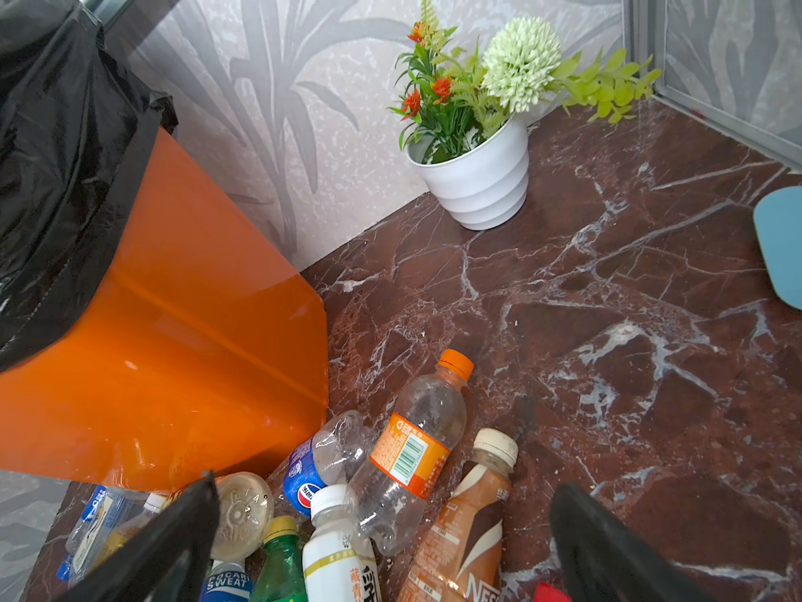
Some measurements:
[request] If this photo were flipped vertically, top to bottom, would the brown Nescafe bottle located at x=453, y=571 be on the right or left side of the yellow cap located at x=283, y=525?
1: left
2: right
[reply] 2
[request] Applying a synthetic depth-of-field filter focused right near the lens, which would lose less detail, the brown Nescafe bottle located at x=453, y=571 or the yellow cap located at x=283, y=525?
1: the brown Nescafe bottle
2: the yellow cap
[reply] 1
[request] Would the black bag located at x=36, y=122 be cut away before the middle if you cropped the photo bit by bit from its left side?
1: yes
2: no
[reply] 1
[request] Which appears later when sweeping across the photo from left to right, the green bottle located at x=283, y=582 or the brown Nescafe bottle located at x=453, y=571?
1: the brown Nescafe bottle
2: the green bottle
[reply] 1
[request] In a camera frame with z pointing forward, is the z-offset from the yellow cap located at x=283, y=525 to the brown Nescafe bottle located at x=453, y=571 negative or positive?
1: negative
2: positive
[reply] 1
